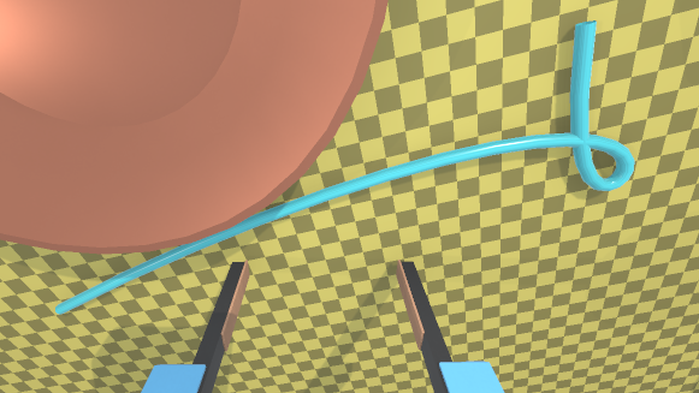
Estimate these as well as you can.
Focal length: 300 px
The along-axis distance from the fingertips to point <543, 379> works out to 6 mm.
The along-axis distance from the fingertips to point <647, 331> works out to 5 mm.
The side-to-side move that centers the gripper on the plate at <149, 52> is 55 mm to the left.
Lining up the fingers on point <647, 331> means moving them 183 mm to the right and 54 mm down.
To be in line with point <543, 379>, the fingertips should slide 138 mm to the right.
